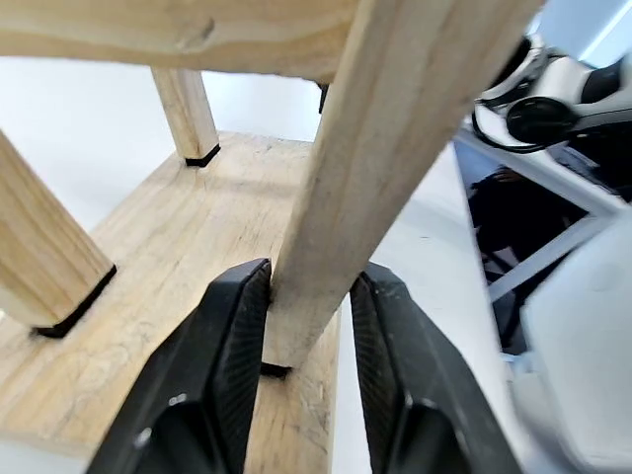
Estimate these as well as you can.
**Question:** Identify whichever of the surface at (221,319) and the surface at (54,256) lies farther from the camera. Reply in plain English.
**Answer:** Looks like the surface at (54,256).

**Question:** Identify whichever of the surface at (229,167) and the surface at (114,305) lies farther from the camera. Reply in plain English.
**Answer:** Looks like the surface at (229,167).

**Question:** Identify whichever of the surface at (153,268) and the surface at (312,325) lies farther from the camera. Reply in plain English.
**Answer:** Looks like the surface at (153,268).

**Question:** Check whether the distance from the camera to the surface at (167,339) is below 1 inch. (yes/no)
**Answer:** No

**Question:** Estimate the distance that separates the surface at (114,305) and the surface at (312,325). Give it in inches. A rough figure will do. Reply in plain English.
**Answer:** Estimated: 4 inches.

